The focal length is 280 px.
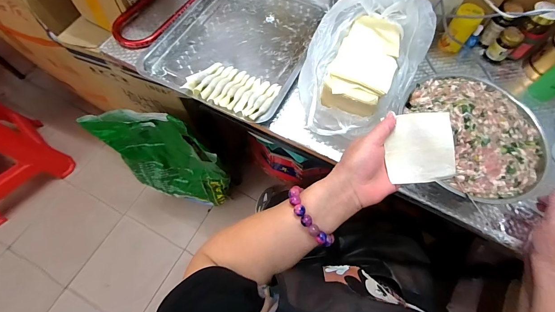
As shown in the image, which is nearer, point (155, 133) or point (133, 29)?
point (133, 29)

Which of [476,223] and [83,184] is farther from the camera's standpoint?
[83,184]

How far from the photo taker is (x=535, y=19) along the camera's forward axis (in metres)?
0.50

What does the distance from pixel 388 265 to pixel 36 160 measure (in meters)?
1.24

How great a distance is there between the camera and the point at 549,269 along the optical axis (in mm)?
362

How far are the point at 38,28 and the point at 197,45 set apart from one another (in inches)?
19.92

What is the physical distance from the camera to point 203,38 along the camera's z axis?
23.83 inches

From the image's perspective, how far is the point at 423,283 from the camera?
576 mm

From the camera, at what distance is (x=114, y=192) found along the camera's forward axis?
1390 millimetres

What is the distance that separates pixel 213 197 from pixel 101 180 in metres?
0.66

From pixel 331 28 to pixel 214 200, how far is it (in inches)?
29.63

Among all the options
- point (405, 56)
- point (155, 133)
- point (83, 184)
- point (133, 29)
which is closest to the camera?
point (405, 56)

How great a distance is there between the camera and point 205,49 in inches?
23.44

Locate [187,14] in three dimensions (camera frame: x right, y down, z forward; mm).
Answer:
(-191, -306, 614)

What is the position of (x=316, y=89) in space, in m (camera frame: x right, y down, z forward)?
(0.063, -0.107, 0.443)

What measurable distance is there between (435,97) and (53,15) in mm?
913

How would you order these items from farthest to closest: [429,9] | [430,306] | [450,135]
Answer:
1. [430,306]
2. [429,9]
3. [450,135]

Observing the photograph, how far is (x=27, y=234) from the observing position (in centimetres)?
118.1

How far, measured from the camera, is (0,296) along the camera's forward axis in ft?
3.84

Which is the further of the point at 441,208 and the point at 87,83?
the point at 87,83

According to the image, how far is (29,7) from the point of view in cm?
73.3

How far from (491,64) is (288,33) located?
451 mm

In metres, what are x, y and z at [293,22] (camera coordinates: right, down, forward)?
(0.039, -0.302, 0.626)
